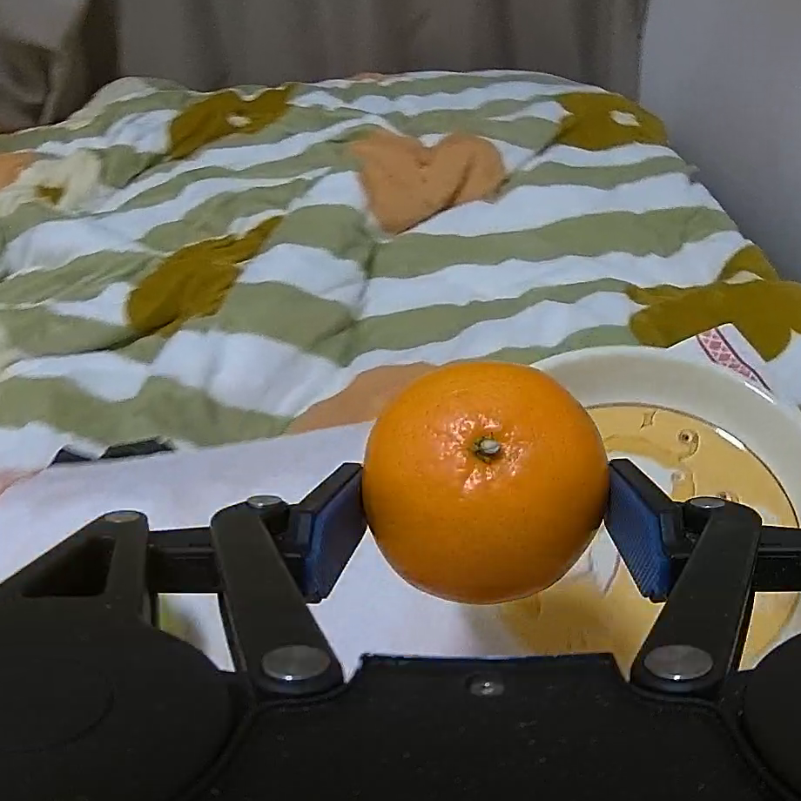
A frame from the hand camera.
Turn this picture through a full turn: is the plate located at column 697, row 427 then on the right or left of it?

right

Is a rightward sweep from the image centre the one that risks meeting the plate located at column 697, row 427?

yes

